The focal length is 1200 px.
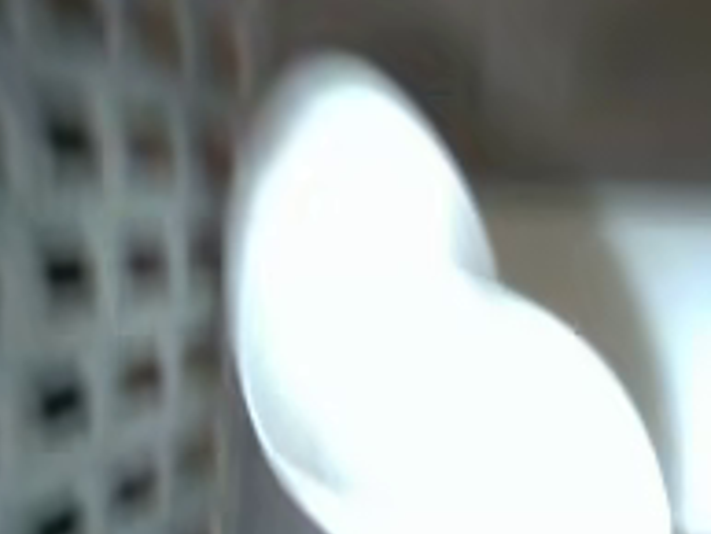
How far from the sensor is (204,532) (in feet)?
0.596

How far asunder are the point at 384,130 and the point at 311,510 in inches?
2.26

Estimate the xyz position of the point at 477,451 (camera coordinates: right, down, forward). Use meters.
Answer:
(0.018, 0.027, 0.173)

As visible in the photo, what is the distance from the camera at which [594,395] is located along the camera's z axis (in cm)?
16.9

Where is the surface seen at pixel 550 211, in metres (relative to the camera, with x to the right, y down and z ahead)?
(0.028, -0.007, 0.174)

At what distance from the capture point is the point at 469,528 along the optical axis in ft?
0.567

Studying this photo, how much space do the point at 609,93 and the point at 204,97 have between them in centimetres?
5.7

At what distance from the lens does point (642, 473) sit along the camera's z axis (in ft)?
0.549

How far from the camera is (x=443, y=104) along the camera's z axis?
17.7cm

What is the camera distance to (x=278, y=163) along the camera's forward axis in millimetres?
174

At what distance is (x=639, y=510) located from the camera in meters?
0.167

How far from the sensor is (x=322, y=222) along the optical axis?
0.568 feet

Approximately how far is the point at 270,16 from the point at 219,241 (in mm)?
34

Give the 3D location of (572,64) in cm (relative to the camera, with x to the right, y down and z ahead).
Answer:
(3.0, -2.8, 17.3)

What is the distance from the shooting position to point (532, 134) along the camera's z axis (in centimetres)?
17.4
